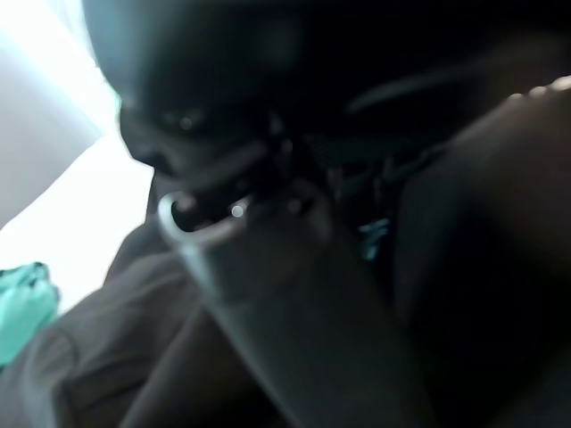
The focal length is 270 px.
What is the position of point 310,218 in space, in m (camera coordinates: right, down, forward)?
(0.007, -0.001, 0.069)

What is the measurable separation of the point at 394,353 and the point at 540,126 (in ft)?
0.417

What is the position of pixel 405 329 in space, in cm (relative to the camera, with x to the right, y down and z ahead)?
(4.9, 4.3, 10.8)

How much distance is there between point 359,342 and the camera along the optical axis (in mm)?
75

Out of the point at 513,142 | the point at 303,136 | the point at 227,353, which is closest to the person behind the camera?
the point at 303,136

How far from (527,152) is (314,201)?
4.85 inches

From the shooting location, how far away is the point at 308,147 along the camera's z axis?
74 mm

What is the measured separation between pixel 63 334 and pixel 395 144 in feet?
0.621

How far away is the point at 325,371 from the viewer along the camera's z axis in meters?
0.076

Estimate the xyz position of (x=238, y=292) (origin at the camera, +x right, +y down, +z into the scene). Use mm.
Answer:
(-12, 17, 68)

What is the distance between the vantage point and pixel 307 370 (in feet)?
0.248

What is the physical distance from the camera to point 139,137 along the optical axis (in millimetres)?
66

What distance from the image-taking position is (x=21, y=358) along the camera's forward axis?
0.491 ft

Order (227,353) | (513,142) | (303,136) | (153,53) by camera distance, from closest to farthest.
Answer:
(153,53) → (303,136) → (227,353) → (513,142)

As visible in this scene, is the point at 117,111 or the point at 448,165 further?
the point at 448,165

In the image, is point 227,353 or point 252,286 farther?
point 227,353

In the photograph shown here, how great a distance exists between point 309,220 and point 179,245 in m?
0.033

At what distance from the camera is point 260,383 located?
8.7 centimetres

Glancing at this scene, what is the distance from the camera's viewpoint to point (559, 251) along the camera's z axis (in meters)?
0.115

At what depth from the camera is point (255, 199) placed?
70 millimetres

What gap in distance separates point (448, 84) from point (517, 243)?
0.326ft

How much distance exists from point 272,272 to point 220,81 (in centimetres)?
4.7

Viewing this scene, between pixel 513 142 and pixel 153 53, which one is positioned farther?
pixel 513 142
